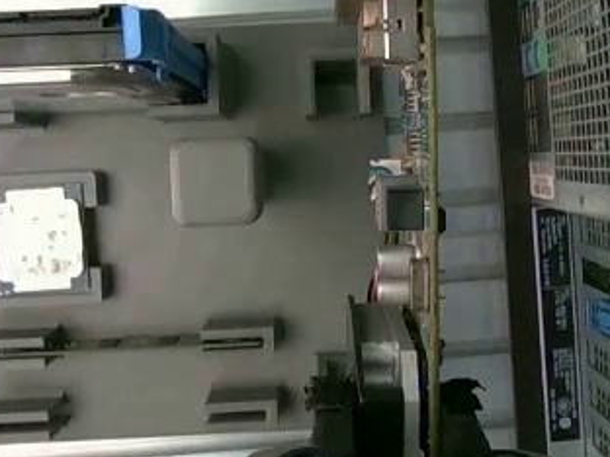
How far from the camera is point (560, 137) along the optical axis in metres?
0.33

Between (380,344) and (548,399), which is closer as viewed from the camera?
(380,344)

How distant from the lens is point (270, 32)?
0.39m

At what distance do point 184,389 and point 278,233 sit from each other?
93 millimetres

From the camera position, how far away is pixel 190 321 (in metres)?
0.40

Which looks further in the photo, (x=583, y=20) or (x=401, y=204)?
(x=583, y=20)

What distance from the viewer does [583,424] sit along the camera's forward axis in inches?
15.16

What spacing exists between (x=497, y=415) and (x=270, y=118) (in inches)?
7.69

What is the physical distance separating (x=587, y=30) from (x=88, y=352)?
10.59 inches

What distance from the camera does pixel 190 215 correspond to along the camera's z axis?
0.26m

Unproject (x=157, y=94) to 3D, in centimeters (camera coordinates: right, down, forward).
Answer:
(-5.9, -5.4, 31.0)

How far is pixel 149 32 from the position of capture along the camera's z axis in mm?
236

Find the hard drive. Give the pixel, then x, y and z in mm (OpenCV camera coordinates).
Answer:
[0, 36], at (-95, -60, 241)

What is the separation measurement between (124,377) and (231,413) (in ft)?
0.20

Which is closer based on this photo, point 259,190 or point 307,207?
point 259,190

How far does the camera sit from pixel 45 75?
0.806 ft

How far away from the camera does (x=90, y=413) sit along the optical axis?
40.6cm

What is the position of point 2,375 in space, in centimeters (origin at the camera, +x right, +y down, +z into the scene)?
(-15.2, 7.4, 40.3)

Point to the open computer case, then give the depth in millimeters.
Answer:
(599, 69), 272 millimeters

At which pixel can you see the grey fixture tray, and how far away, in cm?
[294, 245], 39.7 cm

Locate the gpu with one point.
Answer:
(409,186)
